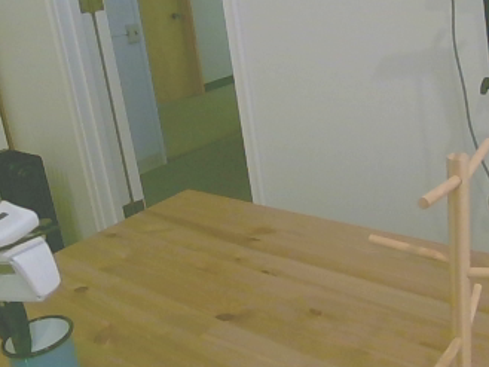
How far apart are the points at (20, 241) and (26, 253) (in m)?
0.02
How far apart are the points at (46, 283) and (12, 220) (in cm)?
8.6
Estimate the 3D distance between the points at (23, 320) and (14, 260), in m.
0.13
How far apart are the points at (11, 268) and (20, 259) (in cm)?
3.4
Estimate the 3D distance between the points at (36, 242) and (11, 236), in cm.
3.5
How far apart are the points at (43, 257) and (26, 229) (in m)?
0.04
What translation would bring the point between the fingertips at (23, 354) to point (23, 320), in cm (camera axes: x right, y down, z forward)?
0.6, -5.0, -1.4
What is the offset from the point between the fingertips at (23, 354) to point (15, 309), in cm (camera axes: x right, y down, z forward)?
0.2, -6.8, -2.6
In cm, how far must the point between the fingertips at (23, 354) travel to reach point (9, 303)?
8.9
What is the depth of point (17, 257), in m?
0.69
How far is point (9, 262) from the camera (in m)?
0.71
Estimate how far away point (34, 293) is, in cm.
70.4
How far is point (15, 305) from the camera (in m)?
0.76
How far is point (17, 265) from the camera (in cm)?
69.1
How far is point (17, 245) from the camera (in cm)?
69.9
